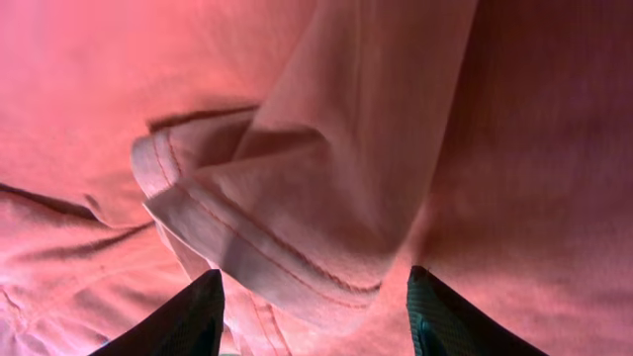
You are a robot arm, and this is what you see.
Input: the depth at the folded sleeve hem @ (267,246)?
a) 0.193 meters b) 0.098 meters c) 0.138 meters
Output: b
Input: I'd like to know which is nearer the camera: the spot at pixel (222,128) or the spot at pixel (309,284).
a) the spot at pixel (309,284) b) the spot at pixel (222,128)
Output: a
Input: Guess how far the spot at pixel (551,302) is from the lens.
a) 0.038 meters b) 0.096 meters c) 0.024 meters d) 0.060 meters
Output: b
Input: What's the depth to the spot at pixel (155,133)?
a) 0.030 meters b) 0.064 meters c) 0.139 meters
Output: c
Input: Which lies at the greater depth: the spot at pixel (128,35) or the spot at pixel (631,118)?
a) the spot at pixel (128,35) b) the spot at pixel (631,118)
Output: a
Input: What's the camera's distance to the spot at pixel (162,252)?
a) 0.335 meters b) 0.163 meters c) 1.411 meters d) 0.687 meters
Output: b
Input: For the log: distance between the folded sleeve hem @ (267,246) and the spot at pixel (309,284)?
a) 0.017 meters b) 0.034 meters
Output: a
